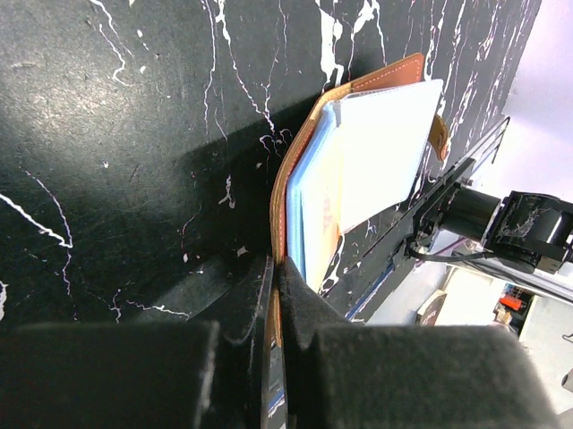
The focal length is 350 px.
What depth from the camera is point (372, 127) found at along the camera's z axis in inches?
6.80

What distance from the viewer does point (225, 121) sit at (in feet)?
0.429

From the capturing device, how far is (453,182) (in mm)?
457

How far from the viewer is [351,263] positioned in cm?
29.5

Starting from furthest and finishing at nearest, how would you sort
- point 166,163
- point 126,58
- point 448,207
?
point 448,207 > point 166,163 > point 126,58

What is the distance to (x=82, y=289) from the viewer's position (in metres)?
0.111

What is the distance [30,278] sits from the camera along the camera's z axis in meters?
0.097

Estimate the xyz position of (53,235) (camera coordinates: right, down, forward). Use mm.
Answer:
(-64, 5, 98)

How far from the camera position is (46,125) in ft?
0.284

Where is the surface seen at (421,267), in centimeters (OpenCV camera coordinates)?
(22.0, 7.9, 54.4)

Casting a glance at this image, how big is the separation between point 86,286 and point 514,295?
3.507 meters

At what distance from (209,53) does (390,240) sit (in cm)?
29.8

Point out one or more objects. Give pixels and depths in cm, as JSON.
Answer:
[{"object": "pale card", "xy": [385, 147], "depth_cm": 19.0}, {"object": "orange-brown cover", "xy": [279, 201], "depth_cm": 12.2}]

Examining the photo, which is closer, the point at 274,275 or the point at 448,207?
the point at 274,275

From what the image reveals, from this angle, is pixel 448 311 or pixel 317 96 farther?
pixel 448 311

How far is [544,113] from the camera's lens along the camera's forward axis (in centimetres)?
59.0

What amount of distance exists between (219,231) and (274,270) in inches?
1.34

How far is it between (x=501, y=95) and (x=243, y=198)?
540mm
